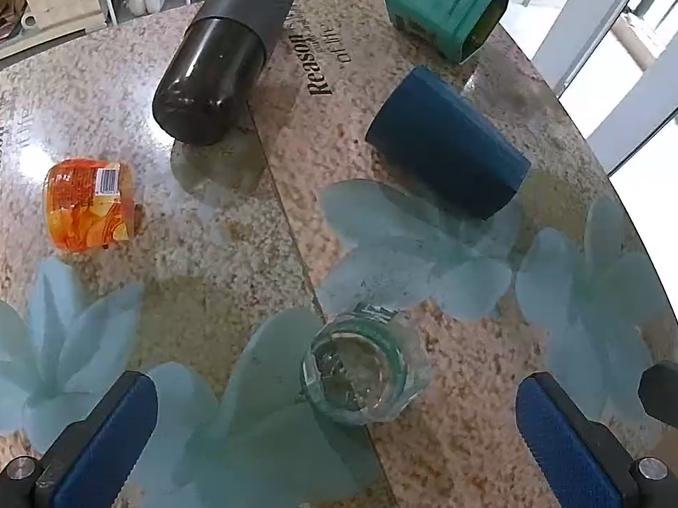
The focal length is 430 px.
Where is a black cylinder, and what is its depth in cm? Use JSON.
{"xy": [223, 60], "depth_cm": 29.0}
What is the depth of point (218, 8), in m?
0.296
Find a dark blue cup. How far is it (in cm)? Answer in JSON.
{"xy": [446, 155], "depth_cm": 29.7}
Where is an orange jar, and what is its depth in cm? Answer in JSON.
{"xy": [89, 208], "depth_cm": 24.1}
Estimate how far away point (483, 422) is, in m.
0.278
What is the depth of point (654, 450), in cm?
28.2
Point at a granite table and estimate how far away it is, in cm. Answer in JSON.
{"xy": [226, 278], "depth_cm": 29.4}
